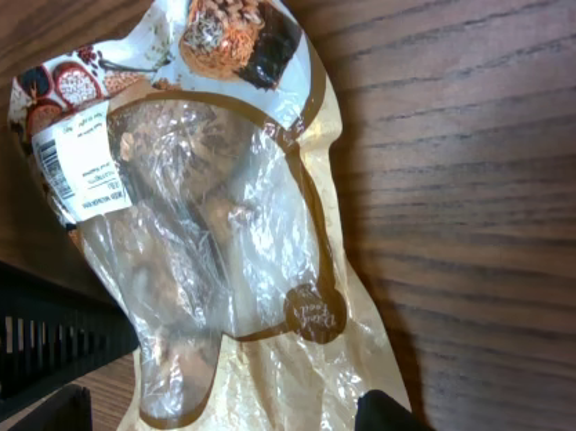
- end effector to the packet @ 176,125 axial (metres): 0.081
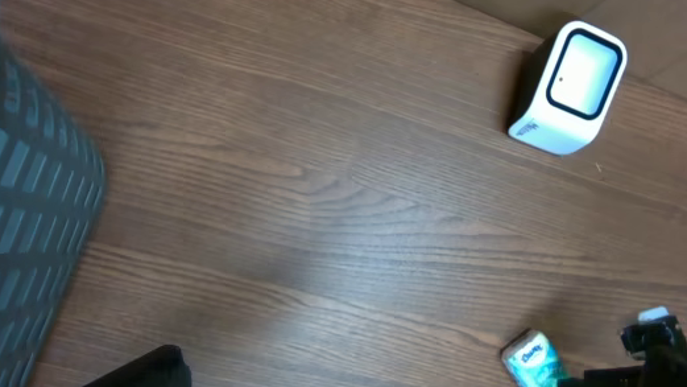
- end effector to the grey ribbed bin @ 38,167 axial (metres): 0.165
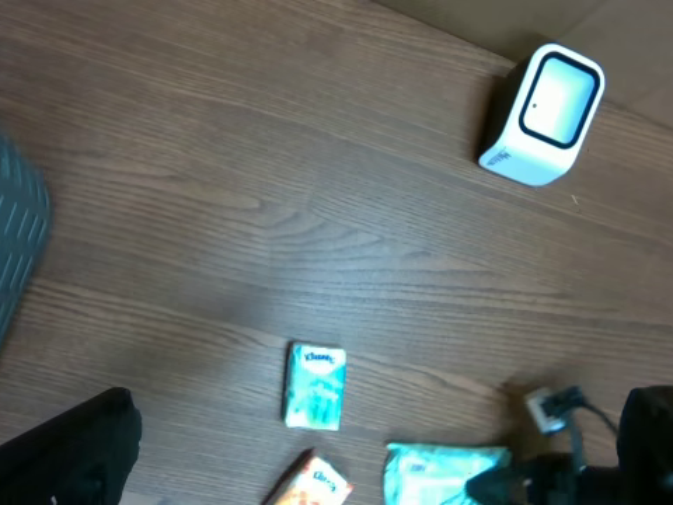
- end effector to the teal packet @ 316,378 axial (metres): 0.255
